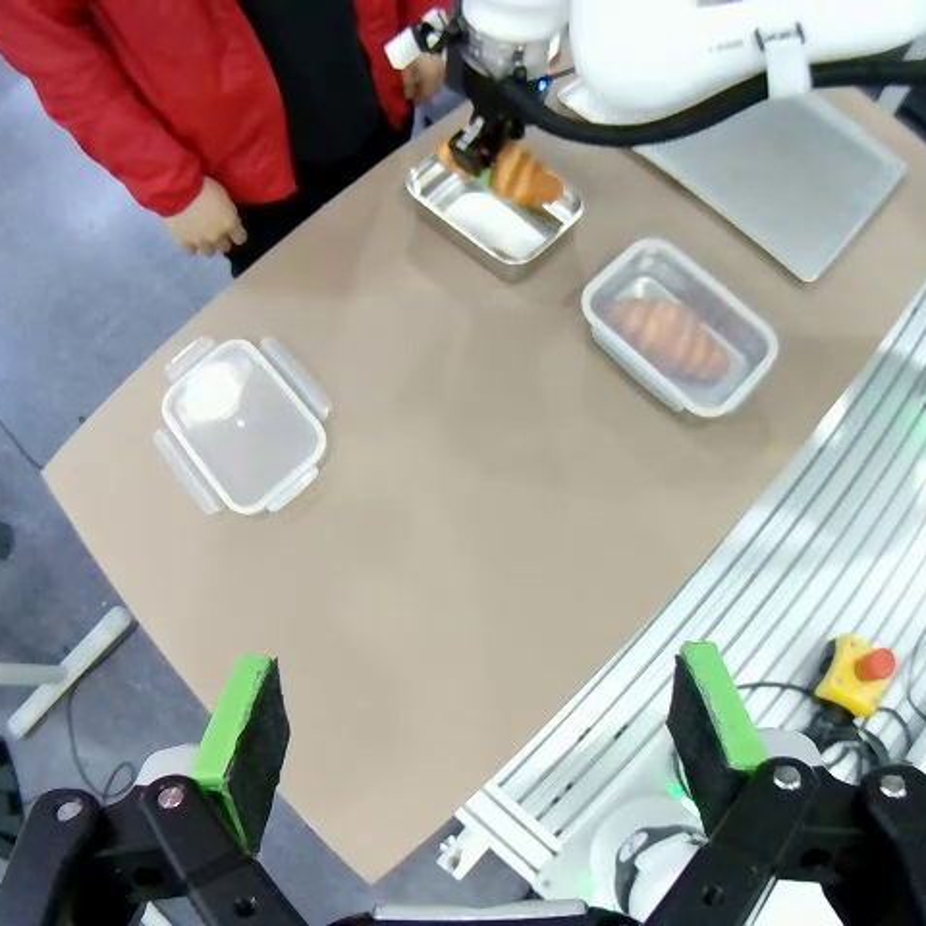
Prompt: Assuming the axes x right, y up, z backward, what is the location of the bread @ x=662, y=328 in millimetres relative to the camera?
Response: (197, 156, -726)

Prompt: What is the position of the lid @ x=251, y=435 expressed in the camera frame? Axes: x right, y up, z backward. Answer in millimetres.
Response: (-245, 41, -723)

